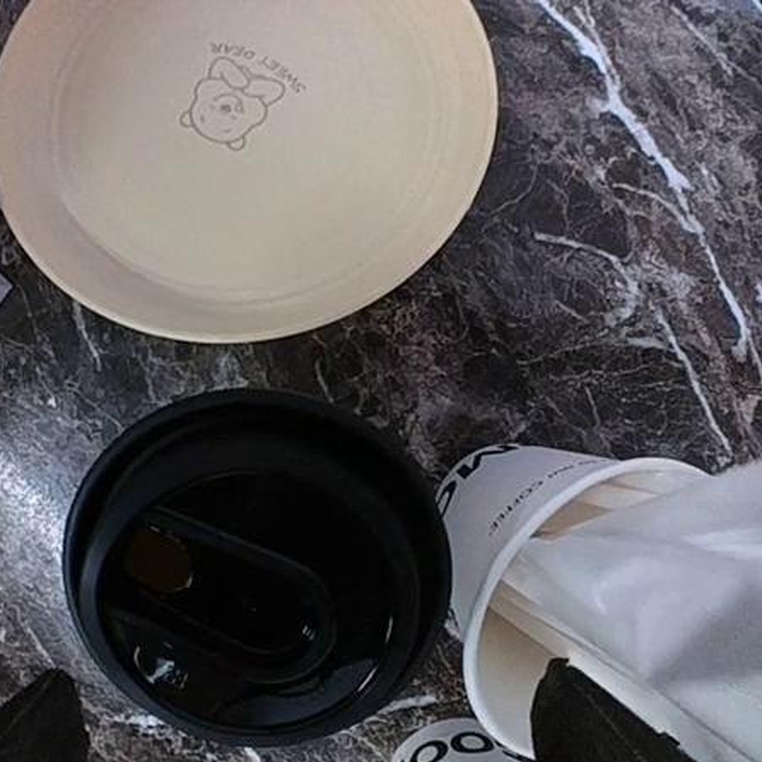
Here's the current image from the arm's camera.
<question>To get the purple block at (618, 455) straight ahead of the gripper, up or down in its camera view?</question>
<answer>not in view</answer>
<question>Lateral offset, tool tip to the beige plate at (240, 154)? [millimetres]</question>
<answer>left: 28 millimeters</answer>
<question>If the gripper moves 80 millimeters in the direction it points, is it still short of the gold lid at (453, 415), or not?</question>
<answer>no gold lid in view</answer>
